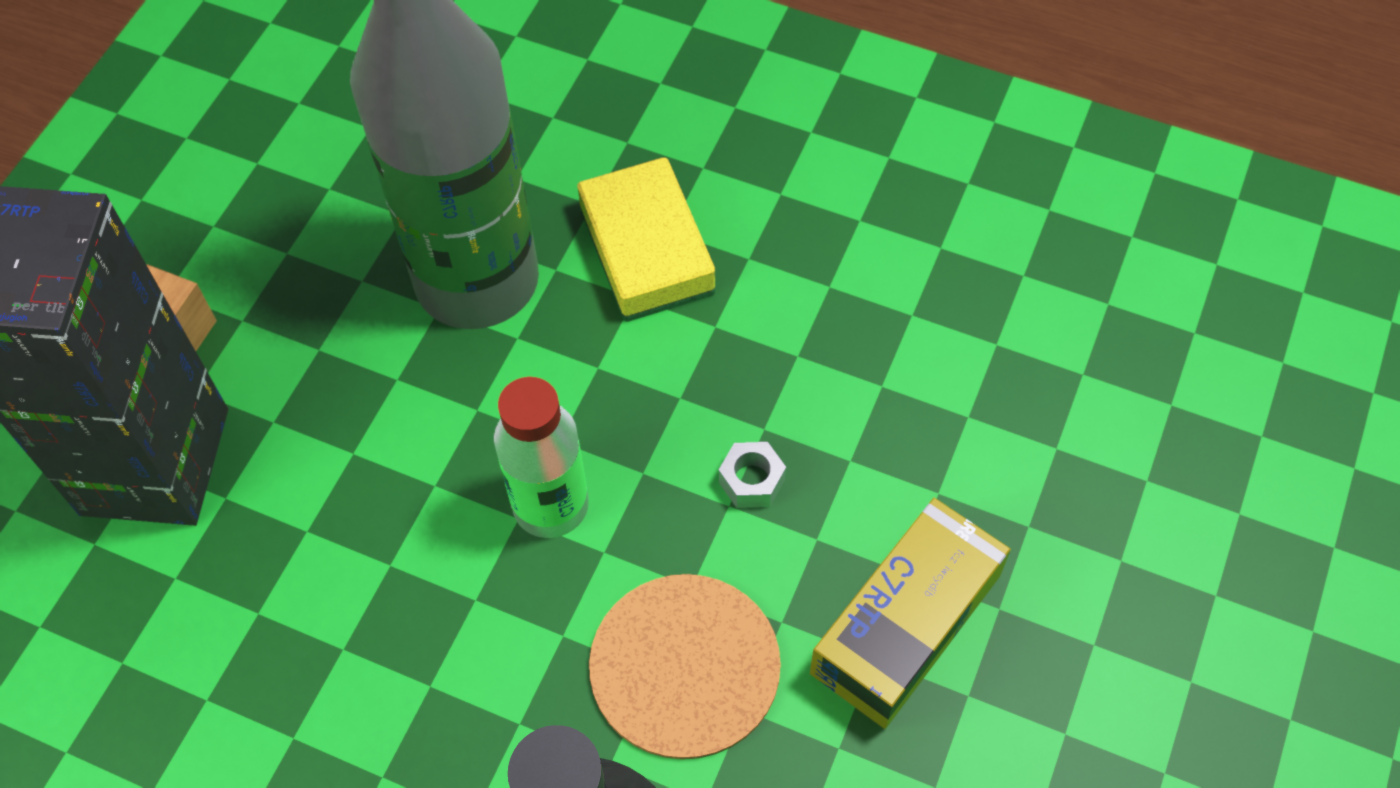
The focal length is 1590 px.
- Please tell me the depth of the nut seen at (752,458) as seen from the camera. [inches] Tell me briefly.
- Estimated at 35.0 inches.
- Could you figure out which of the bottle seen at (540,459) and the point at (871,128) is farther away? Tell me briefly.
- Probably the point at (871,128).
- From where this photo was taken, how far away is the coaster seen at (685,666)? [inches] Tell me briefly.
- 32.8 inches or so.
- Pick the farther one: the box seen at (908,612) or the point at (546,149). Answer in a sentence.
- That would be the point at (546,149).
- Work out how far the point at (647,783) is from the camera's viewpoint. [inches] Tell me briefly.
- Somewhere near 24.3 inches.
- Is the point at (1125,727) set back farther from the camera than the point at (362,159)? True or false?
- false
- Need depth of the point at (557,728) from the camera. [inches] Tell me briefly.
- About 20.3 inches.
